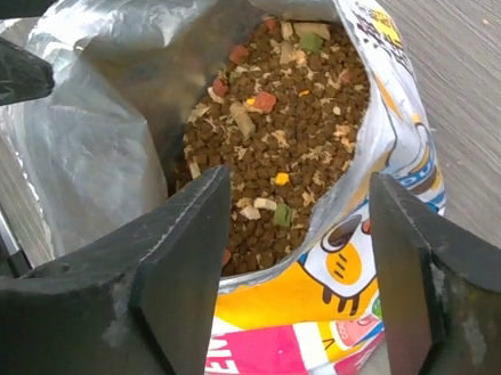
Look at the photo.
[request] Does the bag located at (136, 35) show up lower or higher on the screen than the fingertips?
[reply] higher
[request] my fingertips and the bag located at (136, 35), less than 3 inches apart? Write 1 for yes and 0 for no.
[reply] 0
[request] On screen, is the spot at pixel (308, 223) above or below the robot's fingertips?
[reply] below
